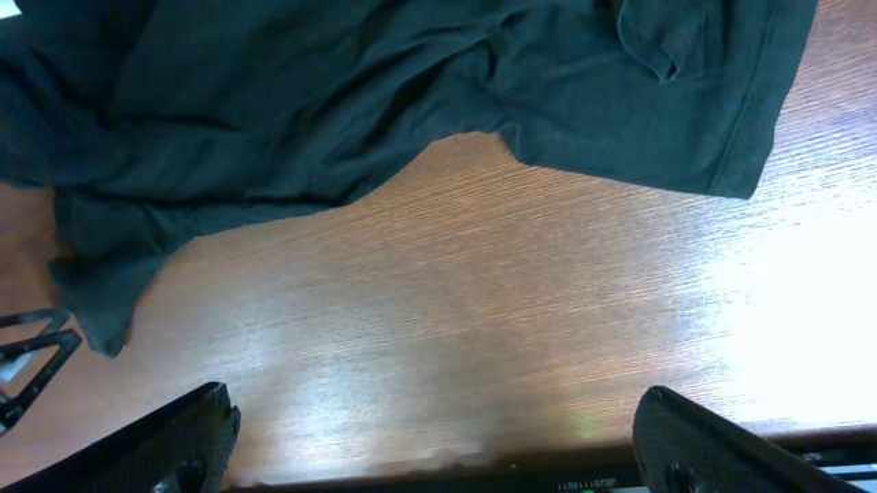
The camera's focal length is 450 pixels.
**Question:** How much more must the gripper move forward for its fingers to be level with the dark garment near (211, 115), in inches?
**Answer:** 10.2

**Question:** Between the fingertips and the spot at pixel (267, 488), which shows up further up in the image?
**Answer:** the fingertips

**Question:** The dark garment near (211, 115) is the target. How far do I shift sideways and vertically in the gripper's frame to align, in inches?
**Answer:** left: 6.5 and up: 0.9

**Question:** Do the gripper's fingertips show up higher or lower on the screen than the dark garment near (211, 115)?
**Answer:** lower

